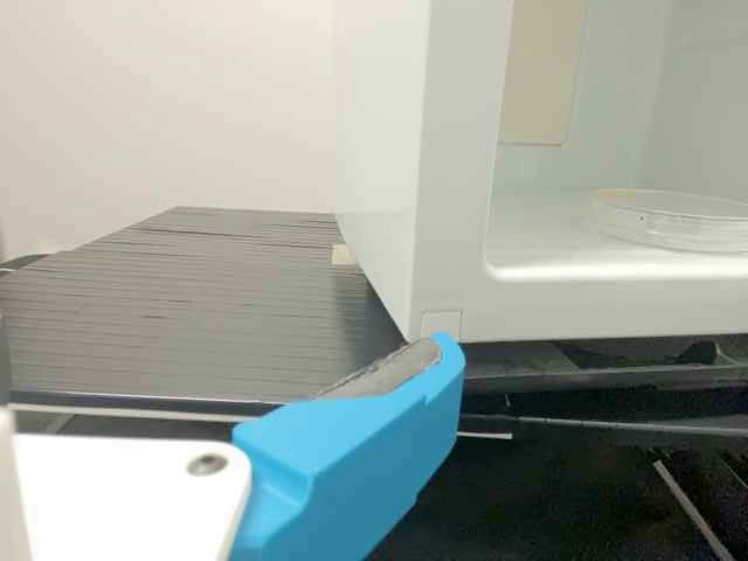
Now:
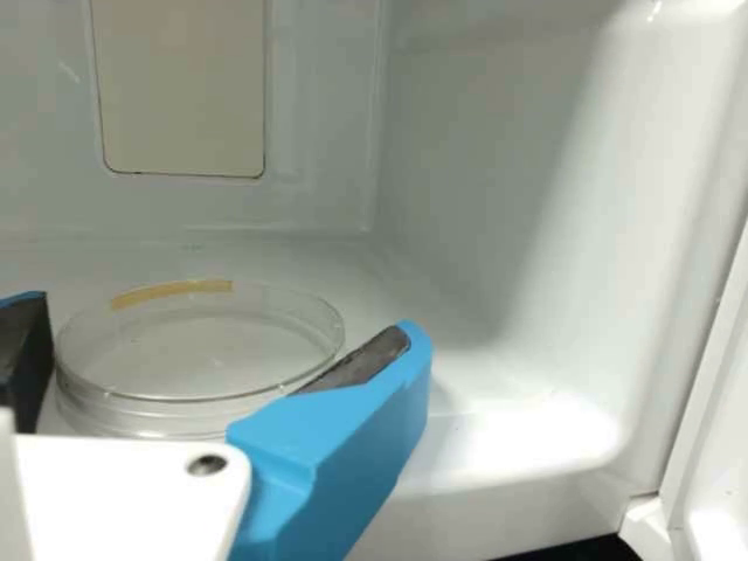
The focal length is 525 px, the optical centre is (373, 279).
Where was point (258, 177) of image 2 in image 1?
[561, 144]
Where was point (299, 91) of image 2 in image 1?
[598, 80]
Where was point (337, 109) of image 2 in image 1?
[622, 92]
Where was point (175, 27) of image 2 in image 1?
[522, 40]
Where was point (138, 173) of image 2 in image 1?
hidden
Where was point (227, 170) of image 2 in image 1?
[539, 139]
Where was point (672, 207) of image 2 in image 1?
out of view
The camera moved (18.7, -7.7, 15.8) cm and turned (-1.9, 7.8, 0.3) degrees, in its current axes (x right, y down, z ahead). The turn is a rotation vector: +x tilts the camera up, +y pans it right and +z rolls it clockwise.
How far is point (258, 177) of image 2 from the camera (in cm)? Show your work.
Same point in image 1: (561, 144)
Lens distortion: small
Corrected for the turn = (561, 144) rotated by (1.9, -7.8, -0.3) degrees = (484, 130)
Shift in x = 484 − 258 = 226 px
Pixels from centre = 484 − 373 = 111 px
Depth = (focal length × move right − pixels from centre × move ahead) ÷ shift = (525 × 18.7 − 111 × 15.8) ÷ 226 = (9817.5 − 1753.8) ÷ 226 = 8063.7 ÷ 226 = 35.7 cm
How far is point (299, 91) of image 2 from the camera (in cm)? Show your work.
Same point in image 1: (598, 80)
Lens distortion: small
Corrected for the turn = (598, 80) rotated by (1.9, -7.8, -0.3) degrees = (519, 69)
Shift in x = 519 − 299 = 220 px
Pixels from centre = 519 − 373 = 146 px
Depth = (focal length × move right − pixels from centre × move ahead) ÷ shift = (525 × 18.7 − 146 × 15.8) ÷ 220 = (9817.5 − 2306.8) ÷ 220 = 7510.7 ÷ 220 = 34.1 cm
